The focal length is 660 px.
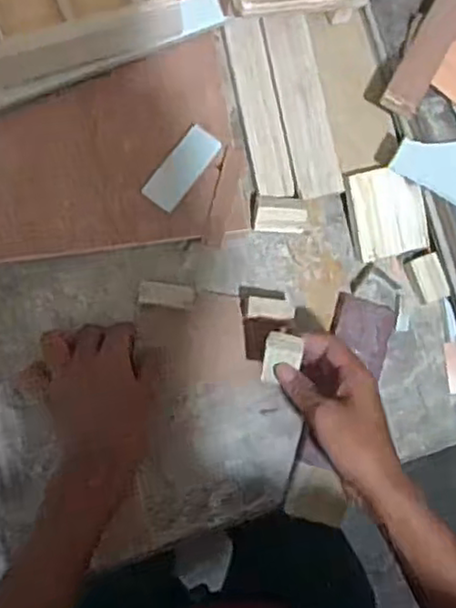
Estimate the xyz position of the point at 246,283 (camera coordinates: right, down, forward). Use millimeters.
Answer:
(17, -19, 600)

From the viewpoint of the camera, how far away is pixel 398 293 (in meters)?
0.608

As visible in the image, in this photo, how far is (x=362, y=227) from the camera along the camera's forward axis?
0.590 metres

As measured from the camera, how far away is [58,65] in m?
0.556

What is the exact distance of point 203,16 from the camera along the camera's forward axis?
1.946ft

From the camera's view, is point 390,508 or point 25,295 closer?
point 390,508

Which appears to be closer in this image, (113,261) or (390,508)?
(390,508)

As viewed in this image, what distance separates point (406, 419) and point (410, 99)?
0.286 meters

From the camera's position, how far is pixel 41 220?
579 mm

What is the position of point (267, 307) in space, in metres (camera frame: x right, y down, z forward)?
(0.034, 0.003, 0.564)

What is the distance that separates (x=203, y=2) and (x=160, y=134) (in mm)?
124

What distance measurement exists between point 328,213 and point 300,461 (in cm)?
22.8

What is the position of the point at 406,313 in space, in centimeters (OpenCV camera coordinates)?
(16.7, 0.9, 60.8)

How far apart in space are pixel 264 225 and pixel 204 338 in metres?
0.115

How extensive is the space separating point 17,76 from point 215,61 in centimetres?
17.2

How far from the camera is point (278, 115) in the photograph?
600mm

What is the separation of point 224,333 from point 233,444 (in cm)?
9.9

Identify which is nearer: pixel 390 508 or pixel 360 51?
pixel 390 508

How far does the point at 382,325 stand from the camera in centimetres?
59.6

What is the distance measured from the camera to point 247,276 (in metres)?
0.601

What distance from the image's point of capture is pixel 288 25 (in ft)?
1.971
